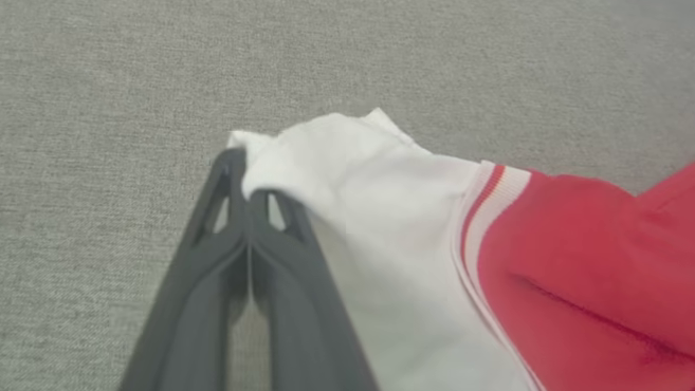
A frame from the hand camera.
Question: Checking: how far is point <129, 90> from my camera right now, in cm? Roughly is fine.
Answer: Around 24cm

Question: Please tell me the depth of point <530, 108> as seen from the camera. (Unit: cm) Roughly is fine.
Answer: Around 30cm

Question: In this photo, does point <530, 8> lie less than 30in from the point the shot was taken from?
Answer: Yes

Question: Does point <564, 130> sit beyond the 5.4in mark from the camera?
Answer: Yes

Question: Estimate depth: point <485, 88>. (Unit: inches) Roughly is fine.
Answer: Around 12in

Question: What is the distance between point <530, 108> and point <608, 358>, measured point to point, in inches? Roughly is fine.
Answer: Around 5in

